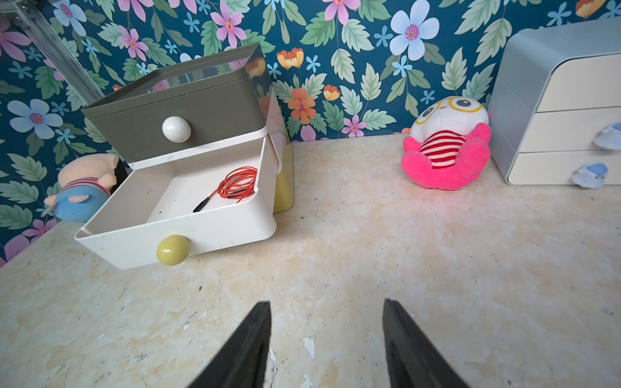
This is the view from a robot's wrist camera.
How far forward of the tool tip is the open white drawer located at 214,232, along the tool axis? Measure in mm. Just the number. 123
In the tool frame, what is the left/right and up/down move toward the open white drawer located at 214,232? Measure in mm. 114 left, 53 down
